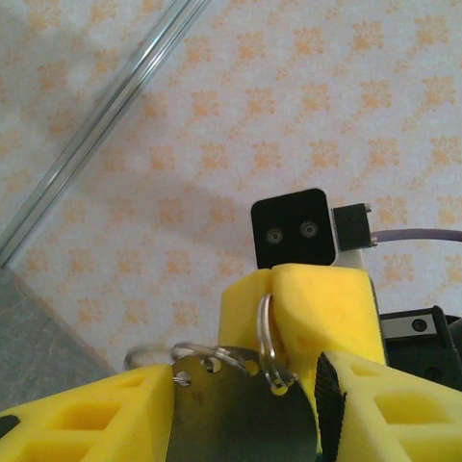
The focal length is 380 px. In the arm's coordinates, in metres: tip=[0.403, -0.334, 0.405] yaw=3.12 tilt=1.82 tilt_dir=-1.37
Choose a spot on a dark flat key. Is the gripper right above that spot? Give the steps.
Dark flat key: at (236, 414)
Going straight down, the gripper lands at: (245, 372)
Error right in the image ~ 0.003 m
Error up in the image ~ -0.006 m
Image right, in the arm's axes = (cos(yaw), sin(yaw)) = (cos(3.12), sin(3.12)) = (-1.000, 0.022)
Image up, in the arm's axes = (-sin(yaw), cos(yaw)) = (-0.022, -1.000)
Move = error right * image right + error up * image up = 0.003 * (-1.000, 0.022) + (-0.006) * (-0.022, -1.000) = (-0.003, 0.006) m
Target = tip + move = (0.403, -0.334) + (-0.003, 0.006) = (0.400, -0.328) m
Length of the move = sqrt((-0.003)**2 + 0.006**2) = 0.007 m
Lined up (within 0.02 m)? 0.007 < 0.02, so yes
